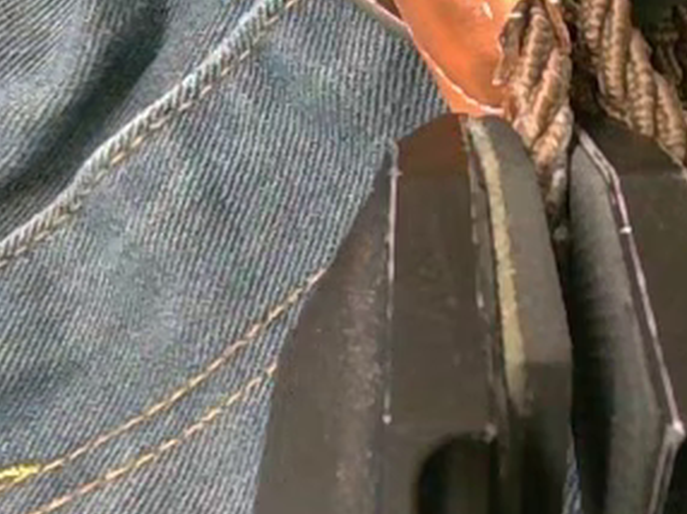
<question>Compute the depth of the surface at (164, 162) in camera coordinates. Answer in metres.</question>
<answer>About 0.117 m</answer>
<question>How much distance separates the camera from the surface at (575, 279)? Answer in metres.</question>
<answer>About 0.074 m</answer>
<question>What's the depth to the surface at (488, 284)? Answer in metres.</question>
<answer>About 0.065 m</answer>
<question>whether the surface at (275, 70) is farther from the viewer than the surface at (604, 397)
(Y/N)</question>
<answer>Y</answer>
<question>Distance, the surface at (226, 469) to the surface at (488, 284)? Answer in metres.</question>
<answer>About 0.058 m</answer>
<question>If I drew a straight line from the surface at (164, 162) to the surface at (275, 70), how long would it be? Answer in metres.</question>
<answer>About 0.018 m</answer>
